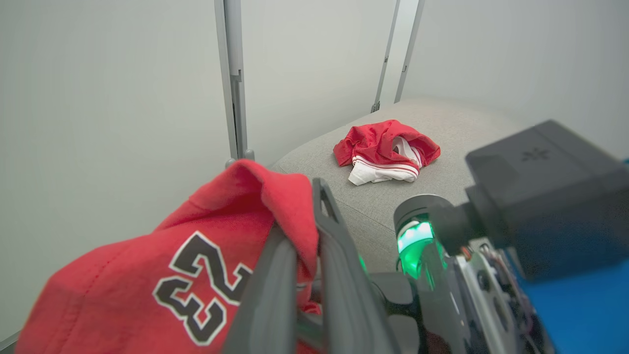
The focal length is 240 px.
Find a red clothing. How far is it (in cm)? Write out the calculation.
Position in the image: (367, 141)
Edge pixels: (340, 141), (439, 147)
Apparent size = √((439 - 340)² + (147 - 141)²) = 99 px
Actual size ≈ 21.6 cm
Distance from the camera = focal length × actual size / apparent size = 240 × 21.6 / 99 = 52.4 cm
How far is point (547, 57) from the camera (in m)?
0.967
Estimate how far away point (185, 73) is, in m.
0.552
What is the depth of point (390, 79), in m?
1.506
